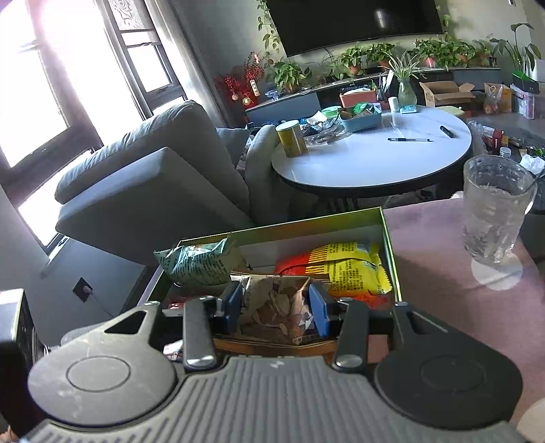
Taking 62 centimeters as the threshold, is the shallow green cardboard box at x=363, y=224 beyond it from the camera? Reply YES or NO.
NO.
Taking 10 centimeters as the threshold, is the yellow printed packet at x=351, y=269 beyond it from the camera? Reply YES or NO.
YES.
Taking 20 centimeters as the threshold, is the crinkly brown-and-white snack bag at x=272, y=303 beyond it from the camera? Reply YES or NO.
NO.
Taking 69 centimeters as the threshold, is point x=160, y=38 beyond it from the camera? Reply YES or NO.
YES.
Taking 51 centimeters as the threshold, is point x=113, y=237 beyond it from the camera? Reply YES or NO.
YES.
